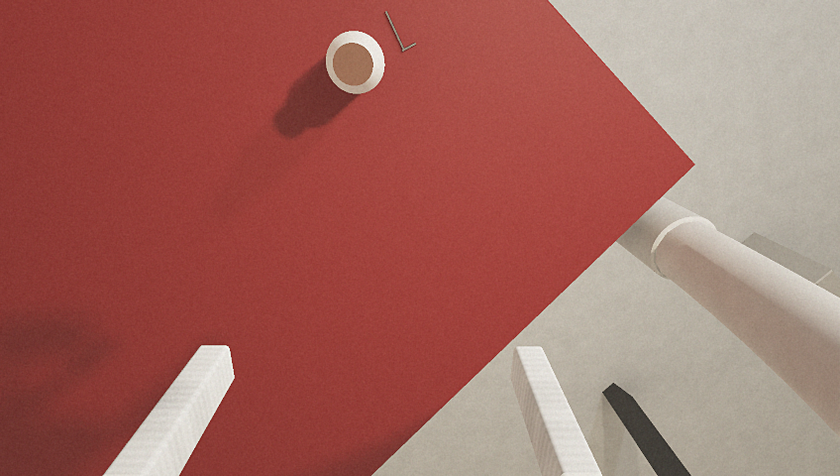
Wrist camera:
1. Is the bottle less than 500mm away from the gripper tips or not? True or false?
True.
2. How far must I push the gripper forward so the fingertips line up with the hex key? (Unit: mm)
About 376mm.
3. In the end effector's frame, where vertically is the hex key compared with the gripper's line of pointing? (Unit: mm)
Up: 111mm.
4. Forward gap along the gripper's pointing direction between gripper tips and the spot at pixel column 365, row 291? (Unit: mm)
About 386mm.
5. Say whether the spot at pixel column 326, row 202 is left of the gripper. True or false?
True.
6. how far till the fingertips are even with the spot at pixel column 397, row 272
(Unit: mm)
About 388mm.
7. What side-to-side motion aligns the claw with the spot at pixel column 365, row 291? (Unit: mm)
Left: 49mm.
